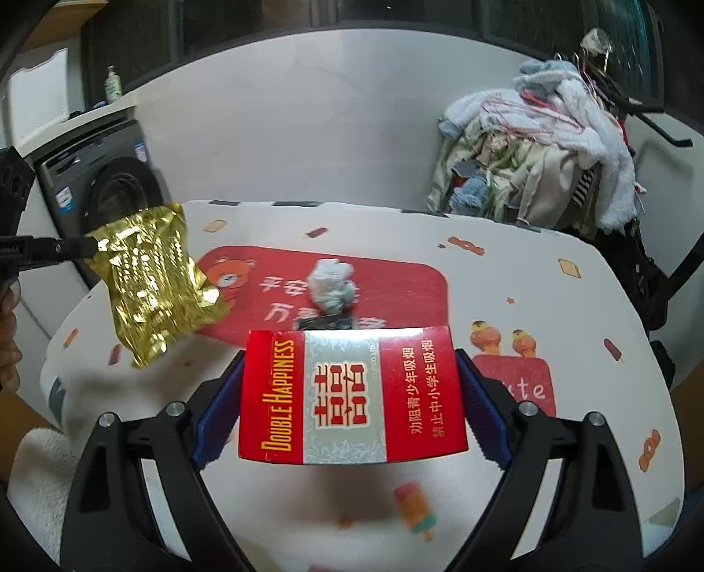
[request] How far does the surface at (315, 191) lie from the point of view of this shot? I need it in cm.
[reply] 115.9 centimetres
[request] Which is farther from the spot the photo was taken from, the surface at (296, 433) or the surface at (360, 203)?
[reply] the surface at (360, 203)
[request] What's the range from the camera to the surface at (389, 301)? I need it in cm.
[reply] 31.2 centimetres
[request] I want to know how far the surface at (455, 324) is from the camera. I need it in cm.
[reply] 27.8 centimetres
[request] I'd like the distance from the camera to the surface at (232, 130). I need it in cm.
[reply] 94.4 centimetres
[request] Tell me how far into the scene the surface at (272, 341) sits, measured from the camera. I need it in cm.
[reply] 10.9 centimetres
[request] What distance separates the surface at (360, 203) from the surface at (315, 191)? I need it in cm.
[reply] 21.0 centimetres
